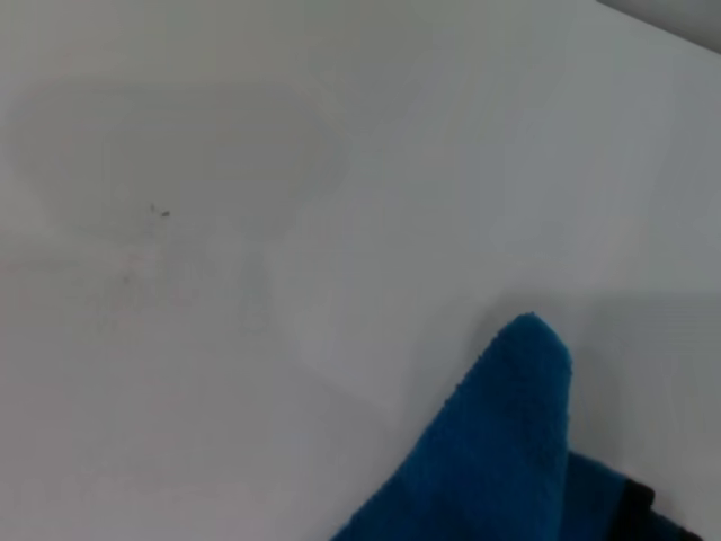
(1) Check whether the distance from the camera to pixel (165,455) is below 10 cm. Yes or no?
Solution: No.
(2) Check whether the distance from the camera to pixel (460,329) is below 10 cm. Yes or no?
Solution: No.
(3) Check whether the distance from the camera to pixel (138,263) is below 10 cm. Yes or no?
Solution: No.
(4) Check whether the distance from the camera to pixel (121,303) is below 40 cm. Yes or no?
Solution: Yes.
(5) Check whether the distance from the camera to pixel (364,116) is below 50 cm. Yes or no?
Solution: Yes.
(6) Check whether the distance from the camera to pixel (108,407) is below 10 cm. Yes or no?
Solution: No.
